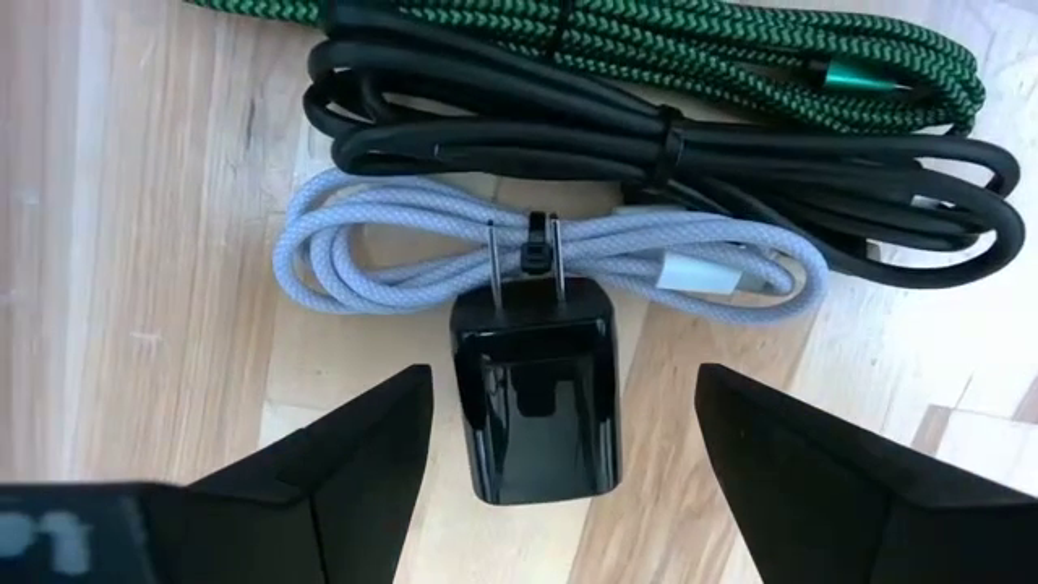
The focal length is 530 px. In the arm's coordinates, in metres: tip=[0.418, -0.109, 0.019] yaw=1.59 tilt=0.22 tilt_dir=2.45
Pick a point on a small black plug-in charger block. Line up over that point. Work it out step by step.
Small black plug-in charger block: at (532, 395)
Spot straight below the gripper: (571, 388)
Offset right in the image ~ -0.009 m
Offset up in the image ~ 0.002 m
Image right, in the arm's axes = (cos(yaw), sin(yaw)) = (cos(1.59), sin(1.59)) = (-0.019, 1.000)
Image up, in the arm's axes = (-sin(yaw), cos(yaw)) = (-1.000, -0.019)
Move = offset right * image right + offset up * image up = -0.009 * (-0.019, 1.000) + 0.002 * (-1.000, -0.019) = (-0.002, -0.009) m
New position = tip + move = (0.418, -0.109) + (-0.002, -0.009) = (0.416, -0.118) m
Distance to move = sqrt((-0.002)**2 + (-0.009)**2) = 0.009 m
Already lined up (within 0.02 m)? 0.009 < 0.02, so yes
